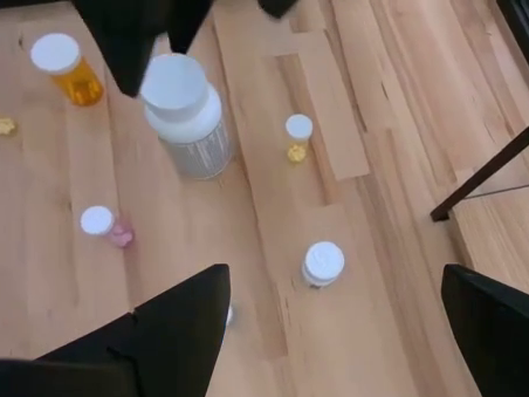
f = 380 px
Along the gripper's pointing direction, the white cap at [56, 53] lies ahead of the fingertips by 12.0 in.
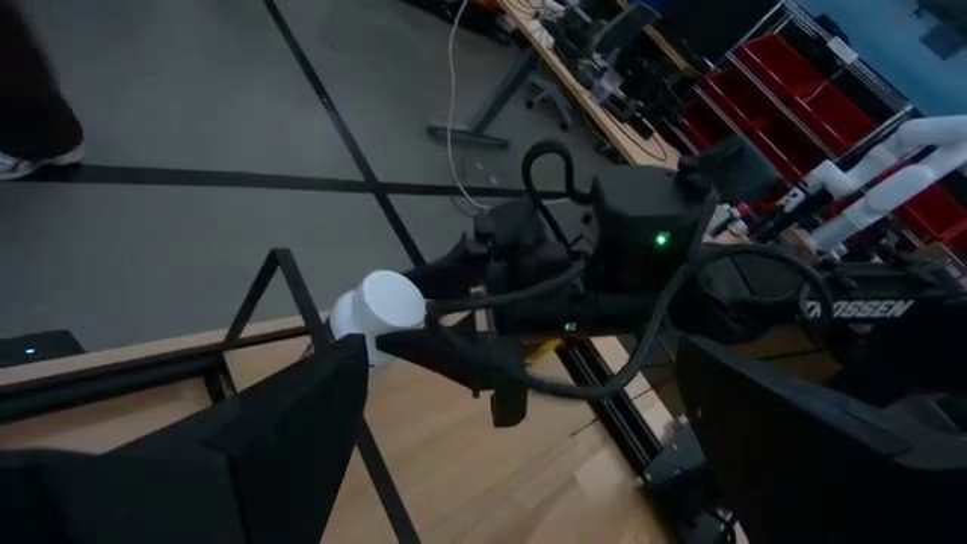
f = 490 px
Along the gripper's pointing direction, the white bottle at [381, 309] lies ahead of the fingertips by 8.4 in.
